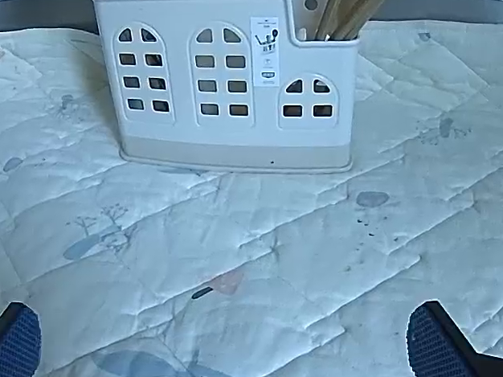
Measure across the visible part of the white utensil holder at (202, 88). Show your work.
Physical size: about 18.7 cm
Edges: (108, 71), (355, 71)
Size in the image = 355 - 108 = 247 px
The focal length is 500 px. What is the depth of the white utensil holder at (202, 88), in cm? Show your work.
Distance = focal length * physical size / size in the image = 500 * 18.7 / 247 = 37.9 cm
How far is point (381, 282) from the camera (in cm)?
28.3
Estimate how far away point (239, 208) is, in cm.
35.3
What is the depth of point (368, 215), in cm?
33.3
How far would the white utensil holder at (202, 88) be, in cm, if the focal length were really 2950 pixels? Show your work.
Distance = focal length * physical size / size in the image = 2950 * 18.7 / 247 = 223.3 cm
